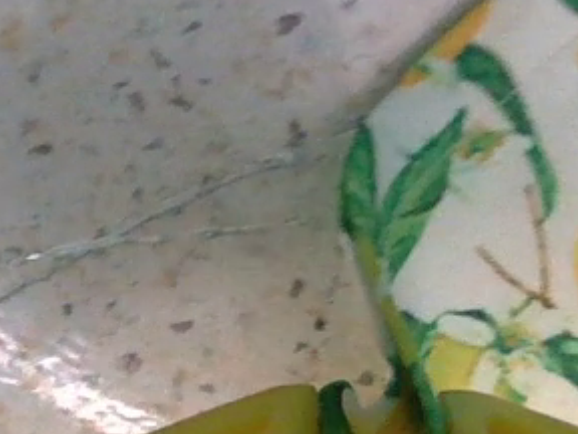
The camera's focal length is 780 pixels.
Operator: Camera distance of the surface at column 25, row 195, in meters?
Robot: 0.106 meters
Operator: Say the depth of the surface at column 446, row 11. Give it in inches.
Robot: 4.1 inches
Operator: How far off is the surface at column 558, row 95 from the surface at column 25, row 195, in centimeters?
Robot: 7.5 centimeters
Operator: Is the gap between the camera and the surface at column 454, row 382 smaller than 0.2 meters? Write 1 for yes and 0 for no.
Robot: 1
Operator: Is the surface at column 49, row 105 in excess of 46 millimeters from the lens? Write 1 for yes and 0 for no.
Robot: 1
